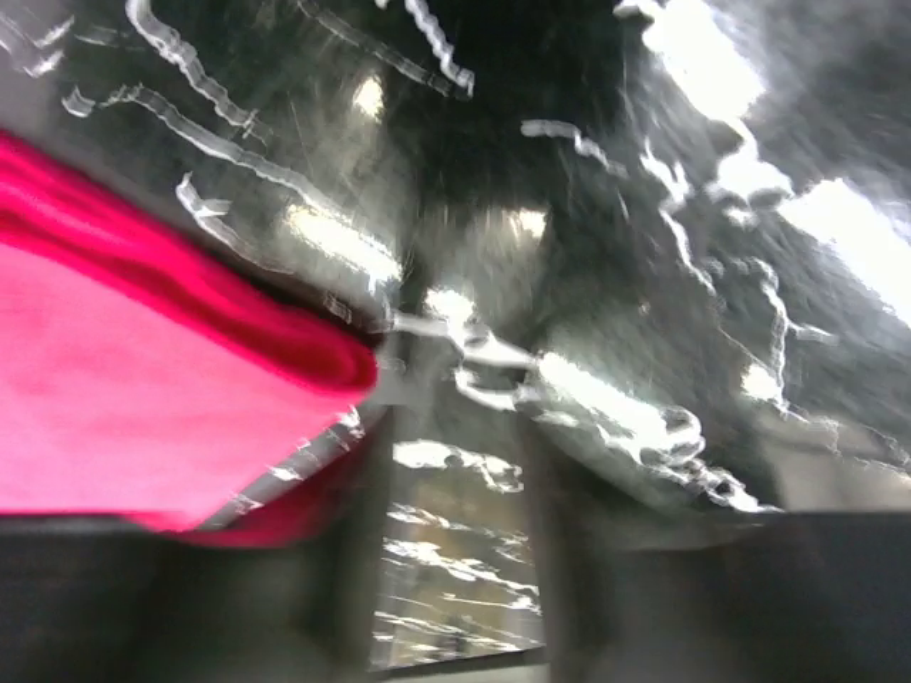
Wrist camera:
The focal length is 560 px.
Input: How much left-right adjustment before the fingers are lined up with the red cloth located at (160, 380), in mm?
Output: 78 mm left.
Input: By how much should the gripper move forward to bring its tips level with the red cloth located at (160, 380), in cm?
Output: 0.6 cm.
